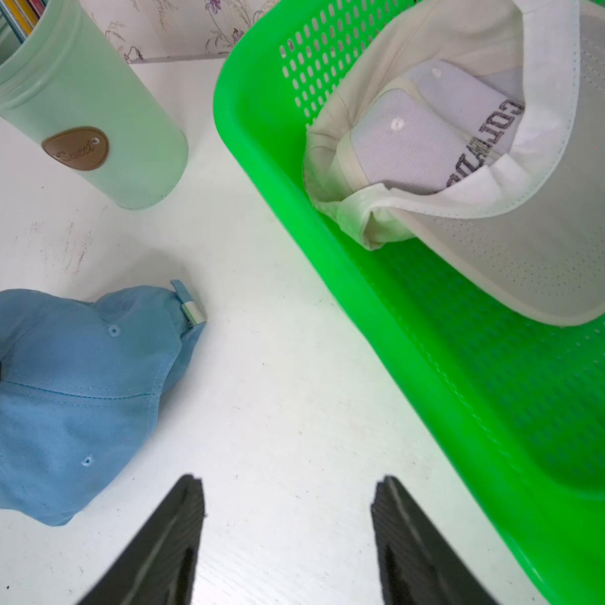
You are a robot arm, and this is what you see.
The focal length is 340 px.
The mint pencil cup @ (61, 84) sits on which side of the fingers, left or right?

left

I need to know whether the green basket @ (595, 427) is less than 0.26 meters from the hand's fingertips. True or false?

true

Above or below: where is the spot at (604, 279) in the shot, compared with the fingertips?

above

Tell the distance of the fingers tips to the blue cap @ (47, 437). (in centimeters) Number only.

18.2

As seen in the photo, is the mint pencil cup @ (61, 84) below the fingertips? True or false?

false

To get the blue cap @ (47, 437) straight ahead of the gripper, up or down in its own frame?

down

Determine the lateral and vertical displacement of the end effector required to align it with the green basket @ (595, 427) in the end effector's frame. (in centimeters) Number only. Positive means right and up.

(17.8, -5.9)

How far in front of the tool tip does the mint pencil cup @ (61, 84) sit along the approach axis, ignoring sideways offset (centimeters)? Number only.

22.1

